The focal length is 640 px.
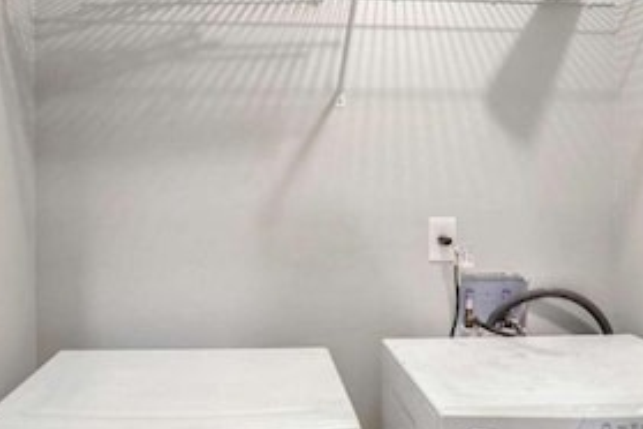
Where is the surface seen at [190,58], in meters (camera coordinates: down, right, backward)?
(-0.45, -0.37, -1.79)

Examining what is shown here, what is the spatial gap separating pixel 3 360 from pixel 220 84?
90 centimetres

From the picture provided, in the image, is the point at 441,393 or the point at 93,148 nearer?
the point at 441,393

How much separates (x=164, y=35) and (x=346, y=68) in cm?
53

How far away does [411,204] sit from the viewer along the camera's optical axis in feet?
6.15

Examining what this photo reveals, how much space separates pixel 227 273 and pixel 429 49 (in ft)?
2.90

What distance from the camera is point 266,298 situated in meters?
1.84

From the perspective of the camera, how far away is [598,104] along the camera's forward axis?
192 centimetres

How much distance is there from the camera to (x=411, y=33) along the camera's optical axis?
6.09ft

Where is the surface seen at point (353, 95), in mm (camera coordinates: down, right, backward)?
(-349, 93, -1843)

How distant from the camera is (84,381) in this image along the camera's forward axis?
143 centimetres

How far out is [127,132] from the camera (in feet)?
5.86

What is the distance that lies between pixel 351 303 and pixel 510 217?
541 mm

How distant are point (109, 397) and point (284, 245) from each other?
0.69 metres

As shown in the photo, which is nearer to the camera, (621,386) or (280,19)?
(621,386)

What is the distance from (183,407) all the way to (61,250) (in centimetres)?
75

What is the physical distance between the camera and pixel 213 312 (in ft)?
5.97

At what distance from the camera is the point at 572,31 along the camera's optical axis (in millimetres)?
1903

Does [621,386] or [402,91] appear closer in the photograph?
[621,386]

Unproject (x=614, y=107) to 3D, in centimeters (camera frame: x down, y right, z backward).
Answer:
(-33, 89, -193)

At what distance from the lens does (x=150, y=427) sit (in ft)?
3.74
